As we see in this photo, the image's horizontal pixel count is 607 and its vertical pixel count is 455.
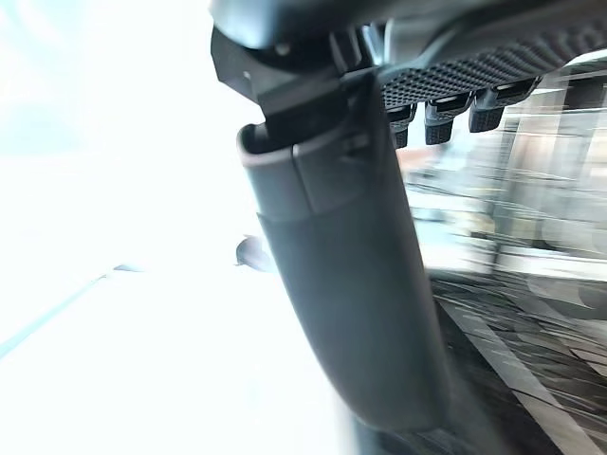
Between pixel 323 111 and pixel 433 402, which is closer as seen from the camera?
pixel 323 111

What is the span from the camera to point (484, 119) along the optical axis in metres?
0.132

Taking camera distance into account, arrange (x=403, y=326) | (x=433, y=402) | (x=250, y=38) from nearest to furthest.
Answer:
1. (x=250, y=38)
2. (x=403, y=326)
3. (x=433, y=402)

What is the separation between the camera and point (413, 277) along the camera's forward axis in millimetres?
61

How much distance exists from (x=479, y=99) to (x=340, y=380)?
0.411 feet

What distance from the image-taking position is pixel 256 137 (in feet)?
0.169

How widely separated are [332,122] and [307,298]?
3.7 centimetres

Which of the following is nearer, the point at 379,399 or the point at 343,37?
the point at 343,37

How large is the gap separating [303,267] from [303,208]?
0.013m

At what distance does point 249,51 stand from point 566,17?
0.174 feet

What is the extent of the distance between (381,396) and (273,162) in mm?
70

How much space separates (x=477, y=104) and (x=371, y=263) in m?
0.112

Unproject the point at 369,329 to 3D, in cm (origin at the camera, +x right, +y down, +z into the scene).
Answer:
(1.4, 2.3, 6.7)

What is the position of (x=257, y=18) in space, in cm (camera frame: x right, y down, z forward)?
(-0.8, -3.2, 4.3)

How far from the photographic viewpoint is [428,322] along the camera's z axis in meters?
0.068

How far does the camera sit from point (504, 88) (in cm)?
10.7

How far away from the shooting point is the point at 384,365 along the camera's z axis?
73 mm

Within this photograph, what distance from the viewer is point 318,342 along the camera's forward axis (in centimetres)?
6.9

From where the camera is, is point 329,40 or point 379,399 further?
point 379,399

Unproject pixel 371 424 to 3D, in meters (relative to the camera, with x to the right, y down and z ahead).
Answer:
(0.021, 0.065, 0.097)

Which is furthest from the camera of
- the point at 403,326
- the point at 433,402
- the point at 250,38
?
the point at 433,402

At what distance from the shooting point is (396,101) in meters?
0.082

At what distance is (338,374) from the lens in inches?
2.95
